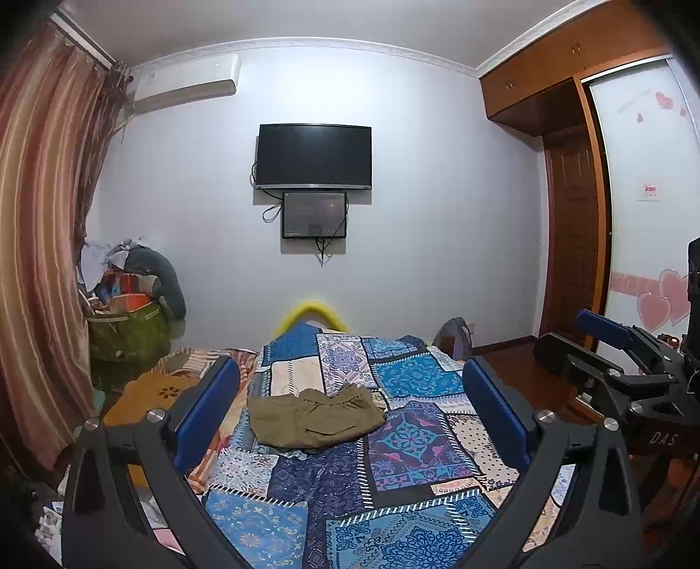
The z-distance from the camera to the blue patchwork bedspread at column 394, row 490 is 0.33m.
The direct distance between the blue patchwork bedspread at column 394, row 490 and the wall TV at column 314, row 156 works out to 1.69m.
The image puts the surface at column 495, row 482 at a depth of 0.32m.
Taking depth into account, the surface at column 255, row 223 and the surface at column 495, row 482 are 1.73m apart.
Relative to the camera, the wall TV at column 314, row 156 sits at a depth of 1.55m.
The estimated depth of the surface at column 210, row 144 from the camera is 1.47m.
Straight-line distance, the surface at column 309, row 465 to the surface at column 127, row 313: 1.33m.
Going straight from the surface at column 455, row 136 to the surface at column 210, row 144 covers 1.81m.
